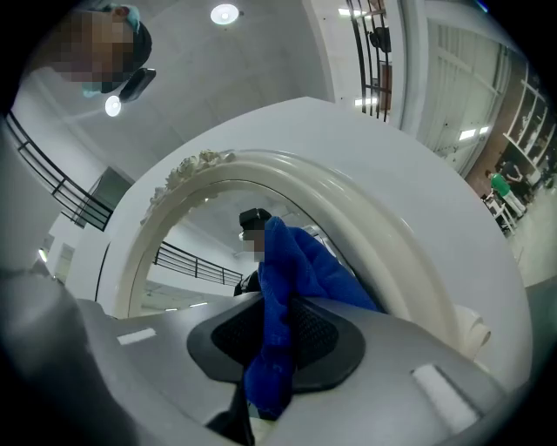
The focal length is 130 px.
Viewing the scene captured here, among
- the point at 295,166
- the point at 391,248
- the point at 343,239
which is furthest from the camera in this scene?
the point at 295,166

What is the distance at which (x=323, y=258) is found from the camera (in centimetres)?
10.4

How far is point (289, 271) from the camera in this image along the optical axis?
9.9 centimetres

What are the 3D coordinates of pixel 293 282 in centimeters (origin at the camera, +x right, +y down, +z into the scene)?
(1.2, 4.5, 9.9)

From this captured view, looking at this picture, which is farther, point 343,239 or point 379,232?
point 343,239

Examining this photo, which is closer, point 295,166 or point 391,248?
point 391,248

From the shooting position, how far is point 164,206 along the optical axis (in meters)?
0.257

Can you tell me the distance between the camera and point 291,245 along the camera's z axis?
0.099 metres

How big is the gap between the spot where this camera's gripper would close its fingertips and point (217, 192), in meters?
0.246

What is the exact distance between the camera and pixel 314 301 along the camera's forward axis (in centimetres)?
8.3

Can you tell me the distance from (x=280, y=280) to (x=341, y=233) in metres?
0.064

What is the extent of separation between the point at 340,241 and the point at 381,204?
4.6 cm

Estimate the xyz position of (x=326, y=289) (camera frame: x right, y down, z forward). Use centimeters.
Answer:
(4.0, 5.3, 9.9)

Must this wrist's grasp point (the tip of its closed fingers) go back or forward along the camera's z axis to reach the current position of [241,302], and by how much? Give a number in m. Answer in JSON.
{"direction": "back", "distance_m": 0.026}

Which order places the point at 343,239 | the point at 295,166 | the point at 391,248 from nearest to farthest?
the point at 391,248 → the point at 343,239 → the point at 295,166

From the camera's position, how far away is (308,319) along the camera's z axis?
0.243 feet

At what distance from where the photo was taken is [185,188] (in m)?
0.258

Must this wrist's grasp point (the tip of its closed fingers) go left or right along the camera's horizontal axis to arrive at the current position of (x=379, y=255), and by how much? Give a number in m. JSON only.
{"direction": "right", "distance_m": 0.078}

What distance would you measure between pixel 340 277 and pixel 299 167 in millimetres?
117

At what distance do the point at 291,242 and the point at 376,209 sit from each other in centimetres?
7.1

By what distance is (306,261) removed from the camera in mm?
99

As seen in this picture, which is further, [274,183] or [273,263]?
[274,183]

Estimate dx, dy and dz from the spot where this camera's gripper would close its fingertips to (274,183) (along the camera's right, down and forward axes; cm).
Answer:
(0.2, -10.7, 5.8)

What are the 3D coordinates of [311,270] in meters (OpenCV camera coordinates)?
(0.026, 0.036, 0.099)

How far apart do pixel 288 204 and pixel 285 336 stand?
0.458ft

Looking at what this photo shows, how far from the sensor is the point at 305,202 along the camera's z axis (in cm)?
13.4

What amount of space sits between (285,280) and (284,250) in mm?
25
